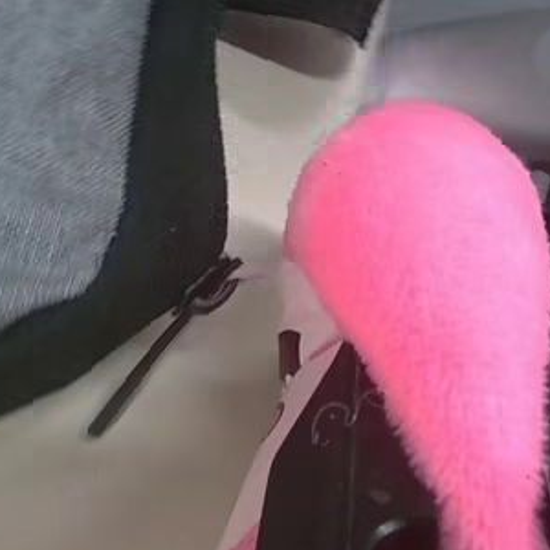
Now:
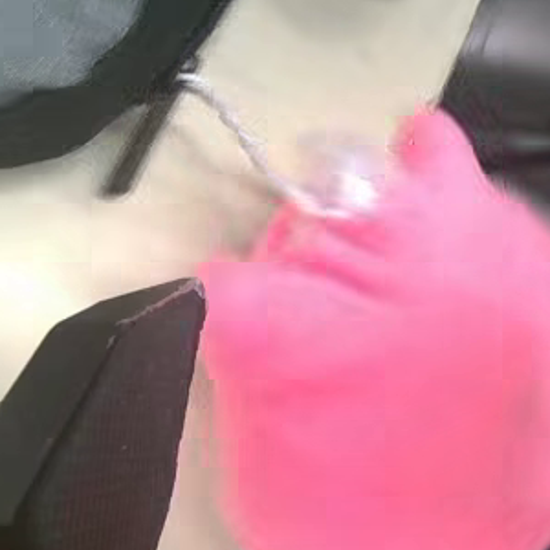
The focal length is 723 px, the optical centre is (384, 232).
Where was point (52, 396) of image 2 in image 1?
on the gripper
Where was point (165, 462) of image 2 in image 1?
on the gripper
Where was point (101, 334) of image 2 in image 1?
on the gripper
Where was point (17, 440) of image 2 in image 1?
on the gripper
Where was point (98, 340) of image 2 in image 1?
on the gripper
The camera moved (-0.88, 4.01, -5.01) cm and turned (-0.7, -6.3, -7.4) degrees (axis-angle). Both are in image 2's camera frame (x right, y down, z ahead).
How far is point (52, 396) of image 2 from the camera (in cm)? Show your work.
Match in image 1: it moves with the camera, so can't triangulate
Depth ≈ 6.6 cm
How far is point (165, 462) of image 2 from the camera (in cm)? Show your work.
Match in image 1: it moves with the camera, so can't triangulate
Depth ≈ 8.6 cm
